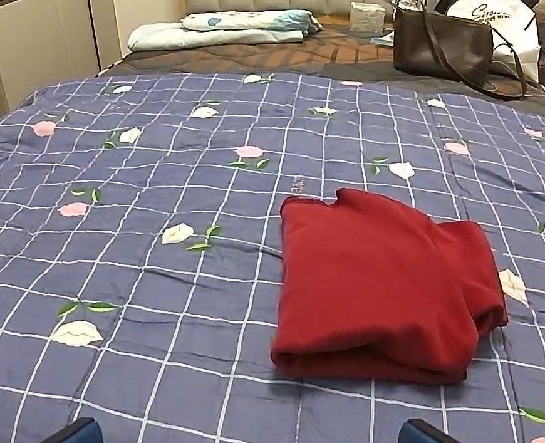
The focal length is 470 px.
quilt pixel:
<134, 227>
